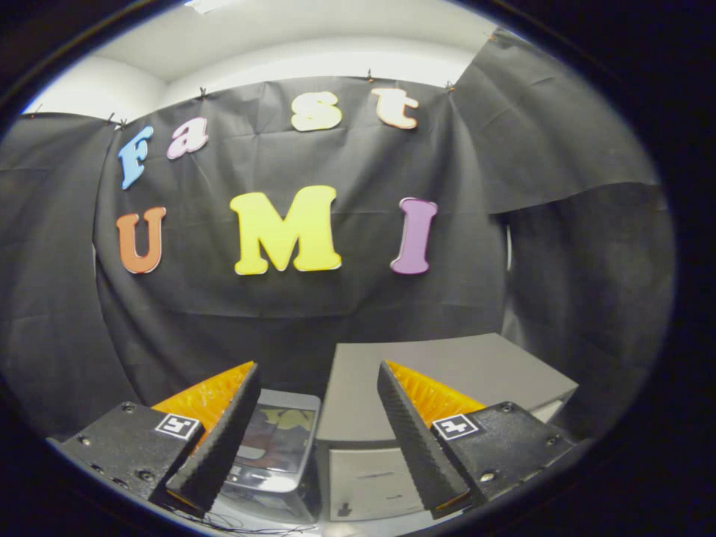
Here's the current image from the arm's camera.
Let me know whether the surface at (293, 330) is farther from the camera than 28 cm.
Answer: yes
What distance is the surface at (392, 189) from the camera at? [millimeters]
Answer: about 622 mm
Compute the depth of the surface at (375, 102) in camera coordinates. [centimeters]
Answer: about 59.1 cm
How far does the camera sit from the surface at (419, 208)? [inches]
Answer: about 25.0 in
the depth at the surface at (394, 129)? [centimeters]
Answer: about 60.1 cm
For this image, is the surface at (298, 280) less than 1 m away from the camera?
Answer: yes
